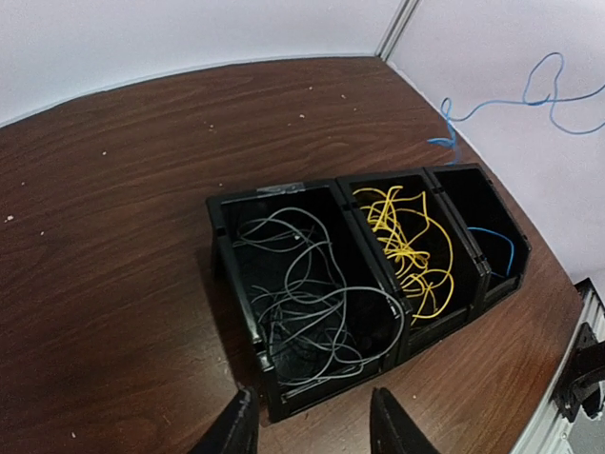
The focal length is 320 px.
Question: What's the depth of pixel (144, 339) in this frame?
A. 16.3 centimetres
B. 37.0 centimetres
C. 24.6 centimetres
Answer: C

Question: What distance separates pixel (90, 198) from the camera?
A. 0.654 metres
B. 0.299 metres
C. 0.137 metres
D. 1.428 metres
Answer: B

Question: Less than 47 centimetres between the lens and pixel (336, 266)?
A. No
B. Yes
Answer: B

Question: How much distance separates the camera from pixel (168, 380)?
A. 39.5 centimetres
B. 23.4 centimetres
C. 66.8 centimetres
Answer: B

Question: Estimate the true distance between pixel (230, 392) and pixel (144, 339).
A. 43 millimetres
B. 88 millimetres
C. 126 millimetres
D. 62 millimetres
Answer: B

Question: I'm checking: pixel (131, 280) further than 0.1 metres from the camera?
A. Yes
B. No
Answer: A

